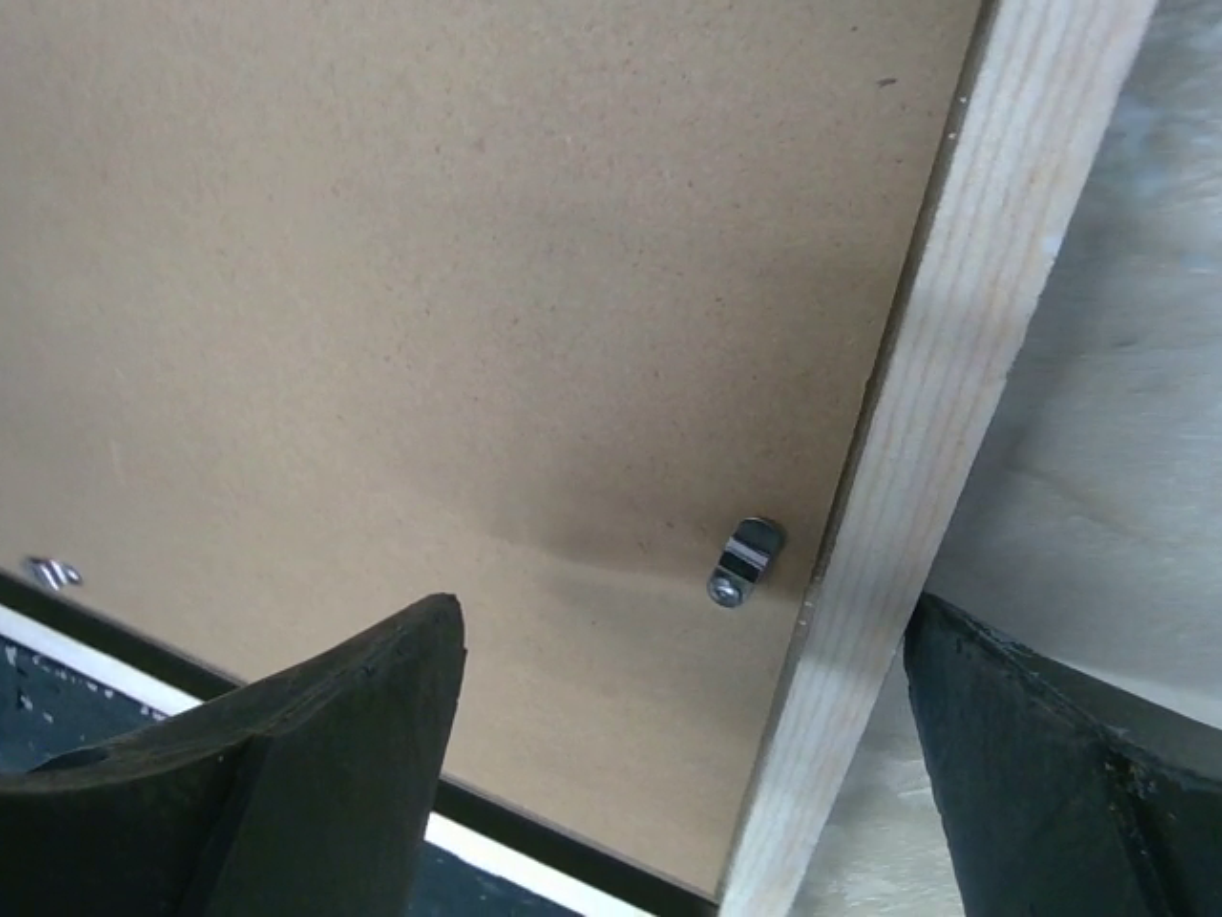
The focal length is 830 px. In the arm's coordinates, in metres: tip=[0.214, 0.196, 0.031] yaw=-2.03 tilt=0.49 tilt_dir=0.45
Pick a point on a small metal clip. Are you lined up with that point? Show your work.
Small metal clip: pixel (757, 539)
Spot straight below the gripper: (700, 586)
Gap right in the picture ≈ 0.010 m
Gap up in the picture ≈ 0.013 m
Picture right, in the arm's axes = (cos(yaw), sin(yaw)) = (cos(-2.03), sin(-2.03)) = (-0.443, -0.896)
Picture up, in the arm's axes = (-sin(yaw), cos(yaw)) = (0.896, -0.443)
Move = gap right * picture right + gap up * picture up = 0.010 * (-0.443, -0.896) + 0.013 * (0.896, -0.443) = (0.007, -0.015) m
New position = tip + move = (0.214, 0.196) + (0.007, -0.015) = (0.221, 0.181) m
Length of the move = sqrt(0.007^2 + (-0.015)^2) = 0.017 m
Lined up (within 0.02 m)? 0.017 < 0.02, so yes
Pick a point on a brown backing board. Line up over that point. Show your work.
Brown backing board: pixel (380, 295)
Spot straight below the gripper: (700, 586)
Gap right in the picture ≈ -0.066 m
Gap up in the picture ≈ 0.047 m
Picture right, in the arm's axes = (cos(yaw), sin(yaw)) = (cos(-2.03), sin(-2.03)) = (-0.443, -0.896)
Picture up, in the arm's axes = (-sin(yaw), cos(yaw)) = (0.896, -0.443)
Move = gap right * picture right + gap up * picture up = -0.066 * (-0.443, -0.896) + 0.047 * (0.896, -0.443) = (0.071, 0.038) m
New position = tip + move = (0.214, 0.196) + (0.071, 0.038) = (0.285, 0.234) m
Length of the move = sqrt(0.071^2 + 0.038^2) = 0.081 m
Lined up before moving (within 0.02 m)? 0.081 >= 0.02, so no
